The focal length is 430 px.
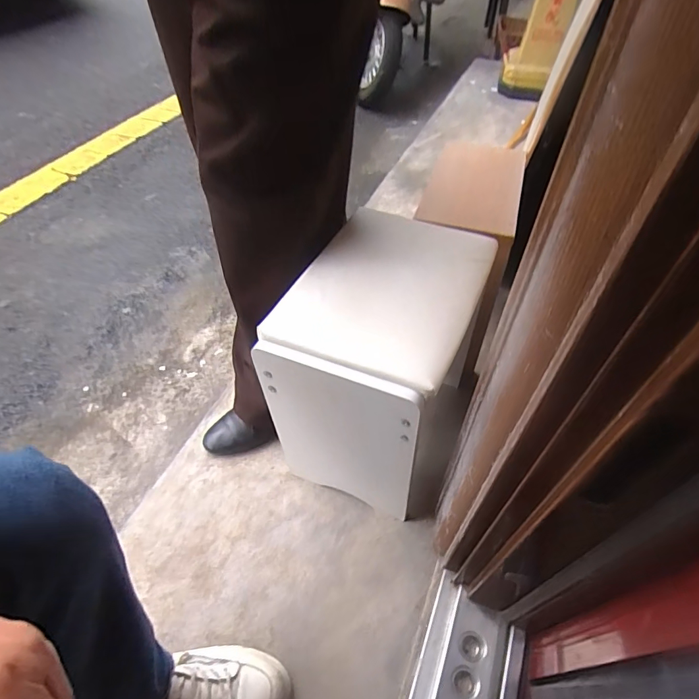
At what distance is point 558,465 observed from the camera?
0.284 meters

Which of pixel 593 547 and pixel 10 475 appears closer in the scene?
pixel 10 475

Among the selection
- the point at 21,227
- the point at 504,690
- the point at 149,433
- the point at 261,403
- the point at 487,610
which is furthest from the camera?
the point at 21,227

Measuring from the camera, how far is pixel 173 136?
81.49 inches

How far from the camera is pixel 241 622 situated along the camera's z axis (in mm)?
613

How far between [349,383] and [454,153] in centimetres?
49.6

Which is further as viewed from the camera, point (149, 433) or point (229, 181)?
point (149, 433)

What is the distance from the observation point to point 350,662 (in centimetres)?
56.9

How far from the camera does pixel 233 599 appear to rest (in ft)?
2.085

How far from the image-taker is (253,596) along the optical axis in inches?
25.05

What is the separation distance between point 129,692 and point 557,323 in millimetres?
510

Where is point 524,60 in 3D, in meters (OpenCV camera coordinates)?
(0.705, -1.138, 1.791)

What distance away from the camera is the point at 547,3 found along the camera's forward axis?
1.634 m

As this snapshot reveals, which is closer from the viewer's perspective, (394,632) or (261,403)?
(394,632)

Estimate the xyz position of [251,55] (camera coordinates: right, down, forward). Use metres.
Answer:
(-0.089, -0.272, 0.436)

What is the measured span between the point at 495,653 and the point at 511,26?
274.9 centimetres

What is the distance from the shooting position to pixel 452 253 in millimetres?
601

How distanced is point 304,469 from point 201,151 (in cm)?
49.8

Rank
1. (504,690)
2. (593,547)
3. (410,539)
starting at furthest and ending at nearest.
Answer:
(410,539)
(504,690)
(593,547)

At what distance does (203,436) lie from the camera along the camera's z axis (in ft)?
2.740

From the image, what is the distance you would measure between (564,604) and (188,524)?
23.02 inches

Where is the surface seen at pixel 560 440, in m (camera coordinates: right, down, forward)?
(0.140, 0.061, 0.271)

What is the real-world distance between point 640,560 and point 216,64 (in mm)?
576
